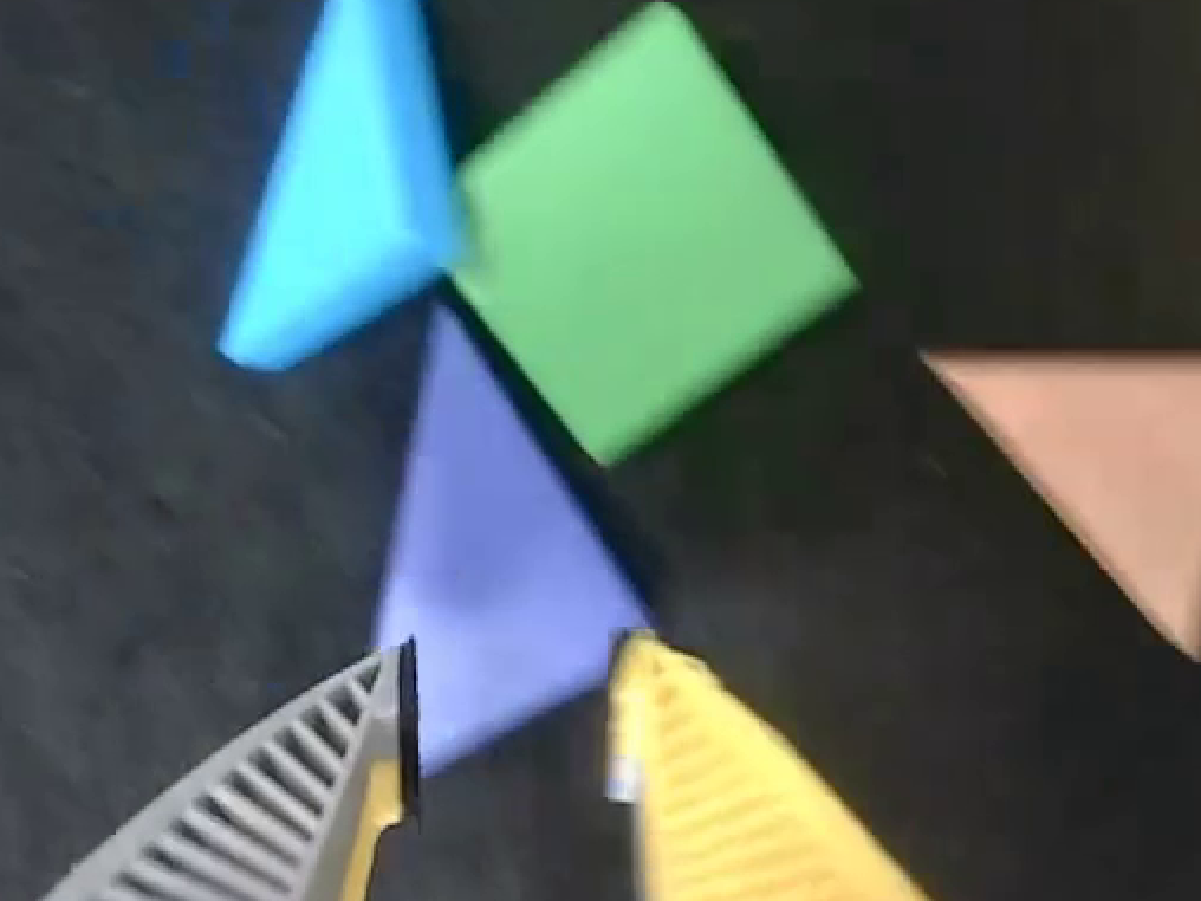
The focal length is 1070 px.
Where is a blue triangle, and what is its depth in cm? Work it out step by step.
Position in the image: (341, 180)
Edges: (321, 348), (424, 18)
Apparent span = √((424 − 321)² + (348 − 18)²) = 346 px
True span ≈ 3.8 cm
Distance = focal length × true span ÷ apparent span = 1070 × 3.8 ÷ 346 = 11.8 cm
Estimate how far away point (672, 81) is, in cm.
11.4
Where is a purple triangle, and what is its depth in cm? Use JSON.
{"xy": [495, 556], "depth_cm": 13.3}
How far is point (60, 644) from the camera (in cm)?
15.1
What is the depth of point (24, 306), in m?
0.136
